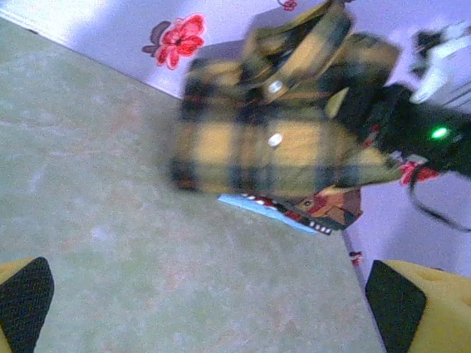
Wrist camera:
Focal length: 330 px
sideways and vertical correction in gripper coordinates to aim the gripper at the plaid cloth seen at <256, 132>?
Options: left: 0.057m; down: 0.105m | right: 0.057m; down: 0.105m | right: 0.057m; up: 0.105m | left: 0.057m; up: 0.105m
right: 0.057m; down: 0.105m
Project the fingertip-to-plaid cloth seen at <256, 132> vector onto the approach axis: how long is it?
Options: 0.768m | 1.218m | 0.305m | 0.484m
0.305m
